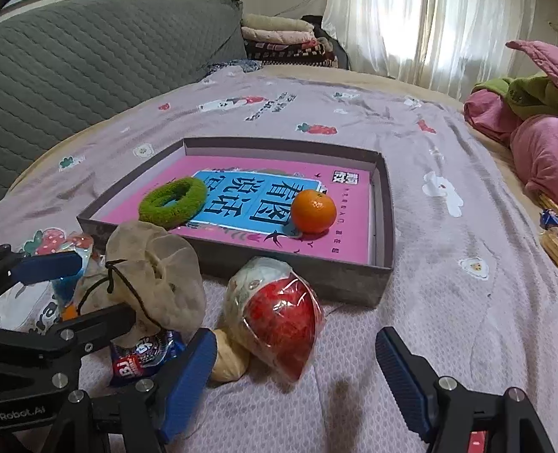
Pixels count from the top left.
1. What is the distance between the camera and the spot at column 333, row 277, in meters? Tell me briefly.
About 0.165 metres from the camera.
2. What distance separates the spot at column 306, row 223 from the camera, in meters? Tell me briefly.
About 0.216 metres from the camera.
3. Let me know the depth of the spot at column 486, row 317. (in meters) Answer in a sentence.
It's 0.156 metres away.
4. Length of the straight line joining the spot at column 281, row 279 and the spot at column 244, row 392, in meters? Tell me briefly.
Roughly 0.072 metres.
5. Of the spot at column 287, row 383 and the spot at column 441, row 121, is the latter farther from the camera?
Yes.
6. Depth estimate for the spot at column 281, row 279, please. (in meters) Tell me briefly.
Roughly 0.132 metres.
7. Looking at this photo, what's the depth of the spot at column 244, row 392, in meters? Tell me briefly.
About 0.129 metres.
